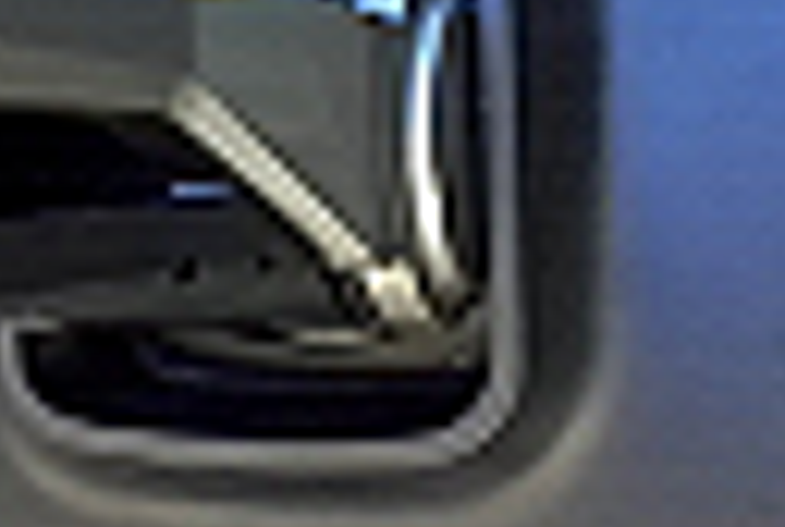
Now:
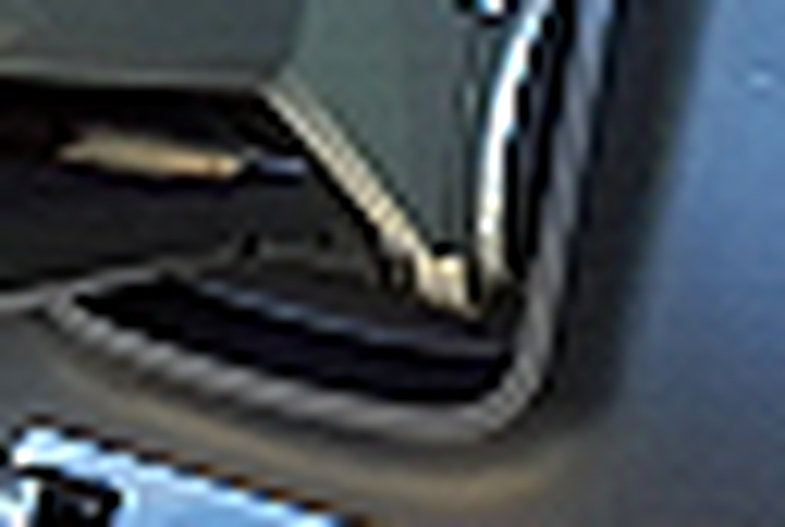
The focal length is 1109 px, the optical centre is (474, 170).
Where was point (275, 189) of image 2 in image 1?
[203, 213]
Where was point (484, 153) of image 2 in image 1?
[410, 154]
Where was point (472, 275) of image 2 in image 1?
[424, 283]
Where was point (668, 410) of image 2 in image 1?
[650, 386]
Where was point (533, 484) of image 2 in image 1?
[535, 491]
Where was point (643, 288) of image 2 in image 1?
[600, 271]
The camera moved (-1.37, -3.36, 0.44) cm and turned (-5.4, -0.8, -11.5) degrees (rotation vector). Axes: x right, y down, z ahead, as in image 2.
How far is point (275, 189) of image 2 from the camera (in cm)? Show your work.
Match in image 1: (203, 213)
Lens distortion: small
Without the rotation = (203, 213) rotated by (5.4, 0.8, 11.5) degrees = (226, 56)
Parallax in y = 56 − 189 = -133 px
Pixels from centre = 56 − 170 = -114 px
Depth = (focal length × move down − pixels from centre × move ahead) / parallax = (1109 × (-3.36) − (-114) × 0.44) / (-133) = (-3726.24 − (-50.16)) / (-133) = -3676.08 / (-133) = 27.6 cm
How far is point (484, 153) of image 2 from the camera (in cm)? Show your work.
Match in image 1: (410, 154)
Lens distortion: small
Without the rotation = (410, 154) rotated by (5.4, 0.8, 11.5) degrees = (440, 39)
Parallax in y = 39 − 153 = -114 px
Pixels from centre = 39 − 170 = -131 px
Depth = (focal length × move down − pixels from centre × move ahead) / parallax = (1109 × (-3.36) − (-131) × 0.44) / (-114) = (-3726.24 − (-57.64)) / (-114) = -3668.6 / (-114) = 32.2 cm
